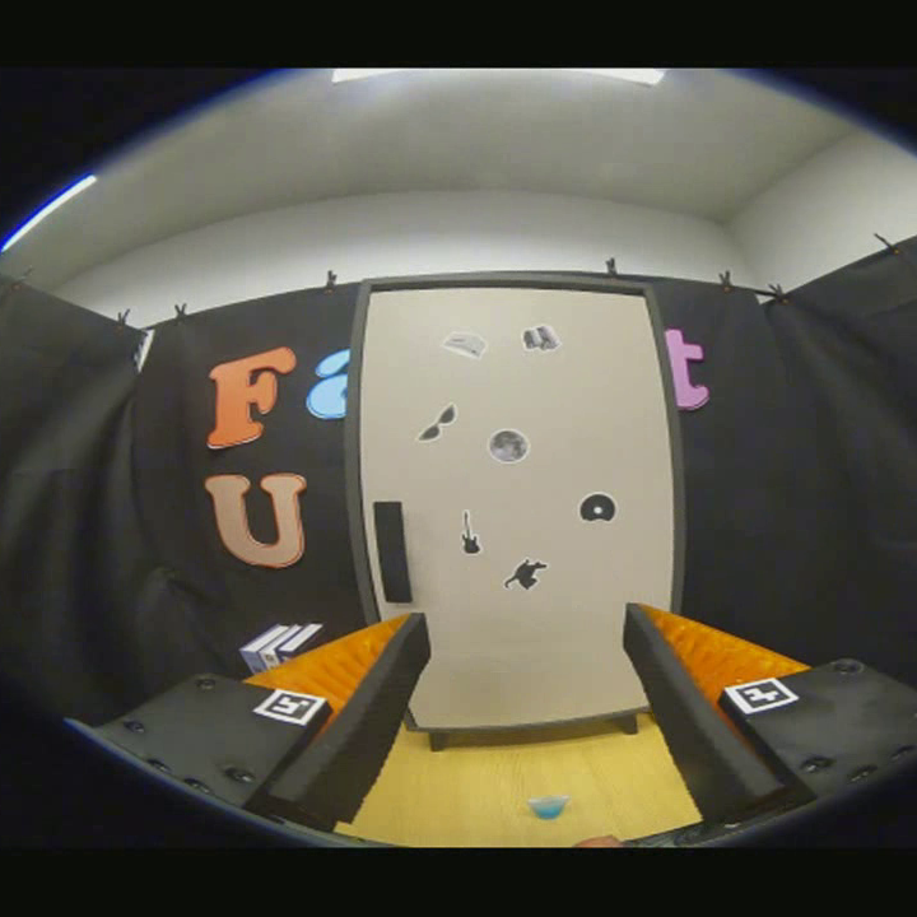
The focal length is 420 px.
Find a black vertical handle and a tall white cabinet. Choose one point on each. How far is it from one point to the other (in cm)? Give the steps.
Black vertical handle: pixel (392, 550), depth ~ 45.6 cm
Tall white cabinet: pixel (516, 508), depth ~ 48.9 cm
Difference in the image plane ~ 15.2 cm
Depth difference = 48.9 - 45.6 = 3.3 cm
Distance = sqrt(difference in the image plane**2 + depth difference**2) = sqrt(15.2**2 + 3.3**2) = 15.6 cm
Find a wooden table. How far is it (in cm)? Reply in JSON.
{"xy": [485, 777], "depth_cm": 53.7}
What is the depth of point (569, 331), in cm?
50.2
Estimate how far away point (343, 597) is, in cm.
96.6
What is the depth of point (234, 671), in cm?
89.0
